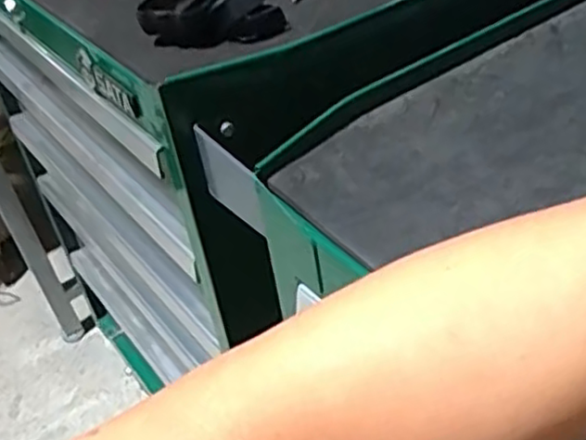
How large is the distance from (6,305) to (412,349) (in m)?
1.664

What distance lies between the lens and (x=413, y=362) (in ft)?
0.684

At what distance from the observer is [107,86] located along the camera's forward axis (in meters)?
0.547

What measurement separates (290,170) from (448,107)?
10.6cm

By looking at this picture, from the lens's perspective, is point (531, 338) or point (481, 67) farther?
point (481, 67)

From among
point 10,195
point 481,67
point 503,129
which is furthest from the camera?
point 10,195

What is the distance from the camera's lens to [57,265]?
155.5 centimetres

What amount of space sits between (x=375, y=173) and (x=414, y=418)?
0.574ft

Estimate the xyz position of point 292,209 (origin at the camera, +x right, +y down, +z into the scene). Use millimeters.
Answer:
(0, -5, 344)

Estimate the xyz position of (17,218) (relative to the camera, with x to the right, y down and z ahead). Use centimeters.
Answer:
(-55.4, -0.3, 144.4)

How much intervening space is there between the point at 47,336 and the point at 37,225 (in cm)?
26.0

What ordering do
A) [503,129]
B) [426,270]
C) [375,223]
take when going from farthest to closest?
[503,129] → [375,223] → [426,270]

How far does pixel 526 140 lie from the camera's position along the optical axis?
36.8cm

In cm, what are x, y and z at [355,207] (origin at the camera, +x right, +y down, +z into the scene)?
(3.0, -0.6, 33.9)

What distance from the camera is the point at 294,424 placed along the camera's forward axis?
0.685 feet

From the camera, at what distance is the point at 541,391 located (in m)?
0.207

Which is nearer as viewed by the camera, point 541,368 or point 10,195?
point 541,368

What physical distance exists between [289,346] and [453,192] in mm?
154

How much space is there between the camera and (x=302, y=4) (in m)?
0.553

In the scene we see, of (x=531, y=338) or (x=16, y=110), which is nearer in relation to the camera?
(x=531, y=338)

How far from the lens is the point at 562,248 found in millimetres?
222

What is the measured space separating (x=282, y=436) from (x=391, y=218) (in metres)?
0.148

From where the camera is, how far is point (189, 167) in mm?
491
